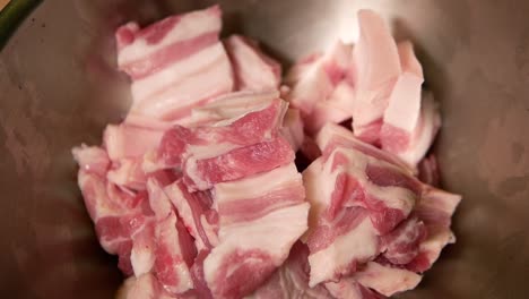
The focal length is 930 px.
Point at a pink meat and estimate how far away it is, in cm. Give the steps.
Position in the image: (354, 205)
Opposite edges: (345, 275), (362, 143)
Size in pixels = √((362 - 345)² + (275 - 143)²) = 133 px
Actual size ≈ 4.8 cm
Depth = focal length × actual size / size in pixels = 930 × 4.8 / 133 = 33.6 cm
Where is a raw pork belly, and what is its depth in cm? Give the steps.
Position in the image: (174, 63)
Opposite edges: (132, 92), (220, 27)
Size in pixels = √((220 - 132)² + (92 - 27)²) = 109 px
Actual size ≈ 4.4 cm
Depth = focal length × actual size / size in pixels = 930 × 4.4 / 109 = 37.5 cm
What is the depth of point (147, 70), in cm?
37.5
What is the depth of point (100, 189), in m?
0.36
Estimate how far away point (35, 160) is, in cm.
34.0
